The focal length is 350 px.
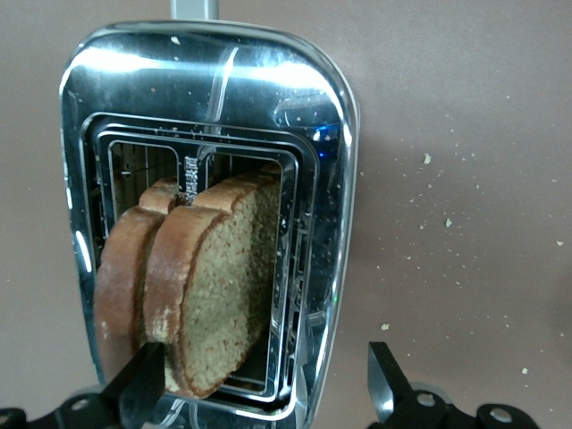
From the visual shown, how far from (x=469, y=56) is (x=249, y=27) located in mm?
222

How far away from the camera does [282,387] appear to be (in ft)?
0.657

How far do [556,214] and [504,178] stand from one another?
58mm

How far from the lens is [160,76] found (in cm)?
15.2

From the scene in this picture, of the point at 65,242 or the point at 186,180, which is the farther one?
the point at 65,242

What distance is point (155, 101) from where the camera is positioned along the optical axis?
15.6cm

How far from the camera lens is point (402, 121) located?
1.017 feet

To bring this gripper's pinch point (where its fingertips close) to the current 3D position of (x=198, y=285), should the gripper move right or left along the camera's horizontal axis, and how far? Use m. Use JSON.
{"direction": "left", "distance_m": 0.027}

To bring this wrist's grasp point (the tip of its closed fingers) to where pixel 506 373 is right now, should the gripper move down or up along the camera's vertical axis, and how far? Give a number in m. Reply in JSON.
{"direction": "down", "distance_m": 0.104}

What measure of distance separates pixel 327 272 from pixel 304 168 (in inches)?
2.05

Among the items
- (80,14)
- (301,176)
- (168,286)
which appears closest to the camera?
(168,286)

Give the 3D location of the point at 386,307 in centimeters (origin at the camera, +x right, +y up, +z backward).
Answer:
(10.5, -9.6, -37.1)

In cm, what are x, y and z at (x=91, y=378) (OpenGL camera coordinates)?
(-28.5, -23.2, -49.7)

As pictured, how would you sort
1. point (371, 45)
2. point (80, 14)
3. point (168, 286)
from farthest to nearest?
1. point (80, 14)
2. point (371, 45)
3. point (168, 286)

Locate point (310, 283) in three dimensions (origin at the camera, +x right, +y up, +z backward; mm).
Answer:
(11, -33, -173)

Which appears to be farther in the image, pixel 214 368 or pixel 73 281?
pixel 73 281

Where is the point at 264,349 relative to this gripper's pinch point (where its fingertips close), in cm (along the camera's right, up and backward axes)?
(-0.5, -1.7, -4.3)

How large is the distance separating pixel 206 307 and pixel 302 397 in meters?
0.093

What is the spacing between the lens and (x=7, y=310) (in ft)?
1.592

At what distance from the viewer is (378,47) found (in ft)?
0.968

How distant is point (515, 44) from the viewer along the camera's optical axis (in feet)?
0.905

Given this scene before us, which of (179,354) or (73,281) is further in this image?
(73,281)

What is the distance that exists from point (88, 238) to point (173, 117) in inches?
3.43

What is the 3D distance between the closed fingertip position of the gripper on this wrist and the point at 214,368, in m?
0.030

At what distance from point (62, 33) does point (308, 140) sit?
34.0 cm

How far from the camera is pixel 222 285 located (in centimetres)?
16.2

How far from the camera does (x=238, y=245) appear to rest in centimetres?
16.8
